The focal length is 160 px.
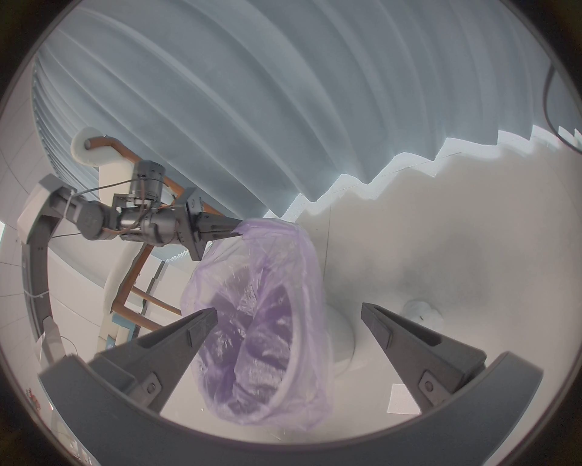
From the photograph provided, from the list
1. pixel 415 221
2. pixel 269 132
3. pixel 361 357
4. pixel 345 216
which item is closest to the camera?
pixel 361 357

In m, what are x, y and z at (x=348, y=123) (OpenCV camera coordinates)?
(0.145, -0.273, 0.332)

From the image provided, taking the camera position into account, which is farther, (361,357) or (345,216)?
(345,216)

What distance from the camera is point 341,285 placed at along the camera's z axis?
0.373 metres

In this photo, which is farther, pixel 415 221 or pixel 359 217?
pixel 359 217

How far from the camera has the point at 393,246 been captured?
0.335 meters

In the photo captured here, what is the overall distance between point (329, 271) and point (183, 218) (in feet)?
1.195

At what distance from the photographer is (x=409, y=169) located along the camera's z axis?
406 mm

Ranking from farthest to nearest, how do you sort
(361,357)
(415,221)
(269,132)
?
(269,132), (415,221), (361,357)

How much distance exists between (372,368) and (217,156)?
721 millimetres

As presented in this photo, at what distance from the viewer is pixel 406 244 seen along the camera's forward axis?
31.5 centimetres

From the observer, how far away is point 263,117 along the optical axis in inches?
14.65

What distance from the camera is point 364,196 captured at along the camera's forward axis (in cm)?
48.0

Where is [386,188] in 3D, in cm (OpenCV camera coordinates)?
(30.0, -14.0, 43.4)

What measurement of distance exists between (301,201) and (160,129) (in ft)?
2.142

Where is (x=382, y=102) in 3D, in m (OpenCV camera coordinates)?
(0.248, -0.352, 0.308)

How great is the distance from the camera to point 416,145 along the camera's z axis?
34.6 centimetres

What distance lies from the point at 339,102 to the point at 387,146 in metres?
0.221

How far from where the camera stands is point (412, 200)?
1.169 feet

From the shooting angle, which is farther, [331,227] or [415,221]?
[331,227]

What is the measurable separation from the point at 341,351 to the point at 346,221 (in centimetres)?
35.5

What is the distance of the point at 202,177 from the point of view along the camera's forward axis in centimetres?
59.7

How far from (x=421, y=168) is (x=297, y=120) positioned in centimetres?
40.9
